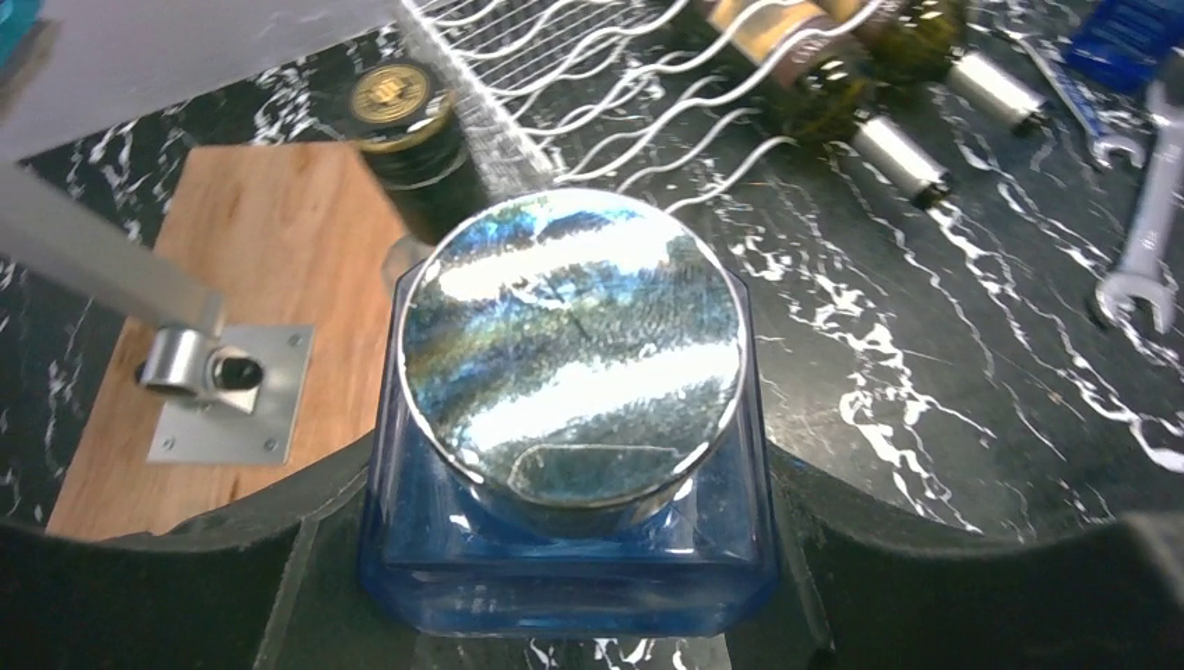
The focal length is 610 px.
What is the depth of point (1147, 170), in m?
0.429
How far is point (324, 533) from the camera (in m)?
0.077
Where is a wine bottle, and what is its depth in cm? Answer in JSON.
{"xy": [816, 90], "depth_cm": 41.1}
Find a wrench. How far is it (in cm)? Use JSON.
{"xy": [1133, 282], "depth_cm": 39.2}
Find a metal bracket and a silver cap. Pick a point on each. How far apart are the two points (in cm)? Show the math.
Metal bracket: pixel (207, 433), depth ~ 40.3 cm
Silver cap: pixel (573, 334), depth ~ 7.7 cm
Difference across the image ~ 25.9 cm
Depth difference = 40.3 - 7.7 = 32.6 cm
Distance = sqrt(difference across the image**2 + depth difference**2) = sqrt(25.9**2 + 32.6**2) = 41.6 cm
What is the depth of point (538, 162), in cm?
30.4
